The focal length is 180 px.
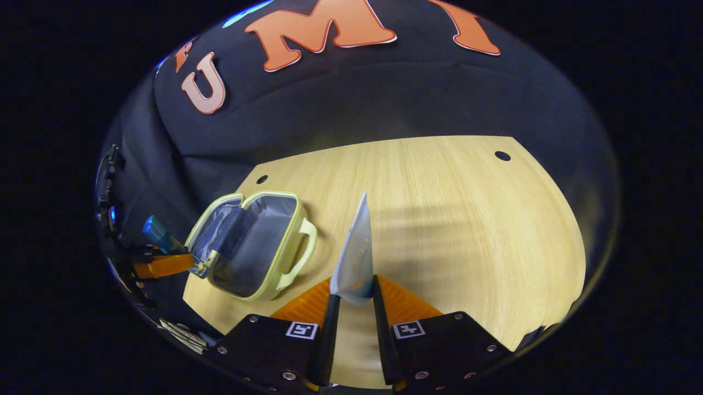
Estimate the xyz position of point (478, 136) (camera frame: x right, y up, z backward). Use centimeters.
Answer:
(43.3, 25.6, -45.5)

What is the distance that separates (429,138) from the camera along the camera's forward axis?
513 mm

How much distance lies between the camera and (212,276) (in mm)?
275

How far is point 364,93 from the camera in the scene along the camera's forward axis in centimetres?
40.1

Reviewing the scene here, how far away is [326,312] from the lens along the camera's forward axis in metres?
0.086

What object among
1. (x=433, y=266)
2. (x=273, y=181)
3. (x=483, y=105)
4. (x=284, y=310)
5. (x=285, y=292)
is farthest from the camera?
(x=273, y=181)

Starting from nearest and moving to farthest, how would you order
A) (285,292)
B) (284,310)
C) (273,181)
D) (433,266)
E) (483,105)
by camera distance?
1. (284,310)
2. (433,266)
3. (285,292)
4. (483,105)
5. (273,181)

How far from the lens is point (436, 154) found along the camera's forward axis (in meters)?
0.447

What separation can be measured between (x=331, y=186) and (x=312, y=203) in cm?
7.4

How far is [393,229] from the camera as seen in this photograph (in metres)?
0.330

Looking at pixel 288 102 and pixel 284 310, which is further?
pixel 288 102

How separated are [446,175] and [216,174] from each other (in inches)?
37.58

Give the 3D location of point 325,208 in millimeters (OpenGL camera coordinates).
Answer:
(-64, -18, -421)

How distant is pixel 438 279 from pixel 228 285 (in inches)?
17.26

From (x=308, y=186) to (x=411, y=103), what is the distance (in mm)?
411

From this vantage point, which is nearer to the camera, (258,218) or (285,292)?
(285,292)

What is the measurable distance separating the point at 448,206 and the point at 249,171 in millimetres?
847

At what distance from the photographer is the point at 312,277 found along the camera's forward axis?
0.988 feet

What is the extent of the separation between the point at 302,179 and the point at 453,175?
43.8 centimetres

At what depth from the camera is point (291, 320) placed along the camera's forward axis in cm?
7.5

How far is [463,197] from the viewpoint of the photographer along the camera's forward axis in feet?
1.069

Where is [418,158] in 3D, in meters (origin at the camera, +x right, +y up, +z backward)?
(0.185, 0.138, -0.457)

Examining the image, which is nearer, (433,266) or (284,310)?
(284,310)
